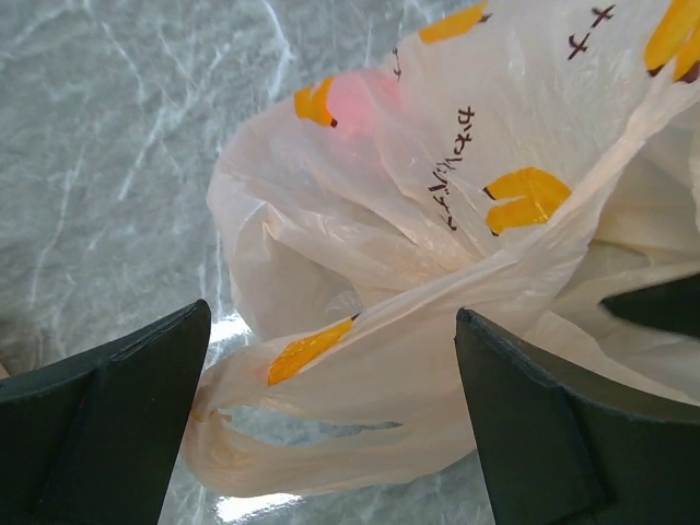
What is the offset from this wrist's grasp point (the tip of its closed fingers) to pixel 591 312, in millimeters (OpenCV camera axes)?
(169, 14, 136)

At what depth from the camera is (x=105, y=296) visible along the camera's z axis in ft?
1.036

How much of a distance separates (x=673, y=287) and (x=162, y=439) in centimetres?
17.7

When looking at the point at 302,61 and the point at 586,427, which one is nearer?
the point at 586,427

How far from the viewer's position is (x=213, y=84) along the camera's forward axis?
13.51 inches

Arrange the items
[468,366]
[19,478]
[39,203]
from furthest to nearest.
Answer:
[39,203] → [468,366] → [19,478]

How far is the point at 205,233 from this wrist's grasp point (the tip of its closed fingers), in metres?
0.205

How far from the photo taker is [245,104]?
0.339 meters

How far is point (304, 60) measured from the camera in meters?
0.344

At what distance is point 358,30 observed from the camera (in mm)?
347

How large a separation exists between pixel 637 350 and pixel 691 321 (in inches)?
5.49

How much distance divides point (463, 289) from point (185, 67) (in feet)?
1.024

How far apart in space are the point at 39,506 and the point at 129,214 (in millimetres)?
290

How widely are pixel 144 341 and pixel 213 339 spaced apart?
0.210 meters

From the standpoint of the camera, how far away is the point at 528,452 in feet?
0.291

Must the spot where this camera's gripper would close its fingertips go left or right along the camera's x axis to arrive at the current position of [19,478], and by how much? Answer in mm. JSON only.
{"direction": "left", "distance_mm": 45}

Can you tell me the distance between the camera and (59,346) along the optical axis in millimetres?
311

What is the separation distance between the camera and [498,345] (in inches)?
4.24

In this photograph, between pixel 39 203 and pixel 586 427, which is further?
pixel 39 203

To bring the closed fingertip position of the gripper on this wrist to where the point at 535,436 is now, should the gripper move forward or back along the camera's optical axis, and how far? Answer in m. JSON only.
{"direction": "back", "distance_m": 0.064}

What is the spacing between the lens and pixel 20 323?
12.39 inches

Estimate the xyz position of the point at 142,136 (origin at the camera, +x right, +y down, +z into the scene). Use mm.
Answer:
(-163, -103, 337)

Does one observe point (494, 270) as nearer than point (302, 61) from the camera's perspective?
Yes

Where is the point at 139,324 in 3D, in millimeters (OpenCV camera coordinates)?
(-153, 43, 312)

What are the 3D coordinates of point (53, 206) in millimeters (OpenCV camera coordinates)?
(-230, -46, 330)

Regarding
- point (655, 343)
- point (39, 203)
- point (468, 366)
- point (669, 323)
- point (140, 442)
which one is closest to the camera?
point (140, 442)

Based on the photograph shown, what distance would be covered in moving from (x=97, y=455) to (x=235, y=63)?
0.332 metres
